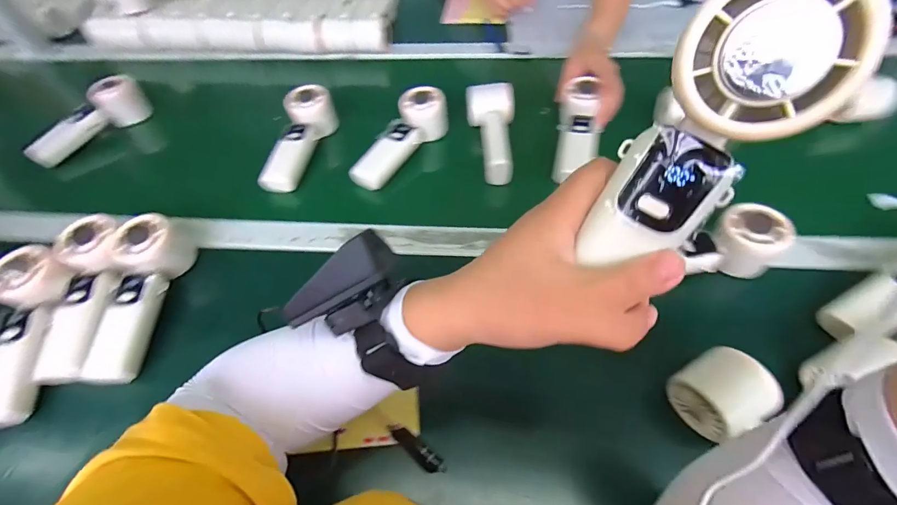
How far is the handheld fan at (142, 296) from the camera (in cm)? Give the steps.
Opposite edges: (169, 219), (87, 383)
Physical span ≈ 19.1 cm
Span in pixels = √((169 - 87)² + (383 - 219)²) = 183 px
Focal length ≈ 390 px
Depth = focal length × physical span / span in pixels = 390 × 19.1 / 183 = 40.7 cm
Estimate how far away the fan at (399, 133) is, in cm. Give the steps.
Opposite edges: (438, 88), (368, 190)
Physical span ≈ 16.8 cm
Span in pixels = √((438 - 368)² + (190 - 88)²) = 124 px
Depth = focal length × physical span / span in pixels = 390 × 16.8 / 124 = 52.8 cm
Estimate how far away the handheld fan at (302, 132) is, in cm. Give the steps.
Opposite edges: (318, 84), (283, 193)
Physical span ≈ 16.1 cm
Span in pixels = √((318 - 283)² + (193 - 84)²) = 114 px
Depth = focal length × physical span / span in pixels = 390 × 16.1 / 114 = 55.1 cm
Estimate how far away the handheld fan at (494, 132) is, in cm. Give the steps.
Opposite edges: (489, 83), (495, 185)
Physical span ≈ 13.8 cm
Span in pixels = √((495 - 489)² + (185 - 83)²) = 102 px
Depth = focal length × physical span / span in pixels = 390 × 13.8 / 102 = 52.8 cm
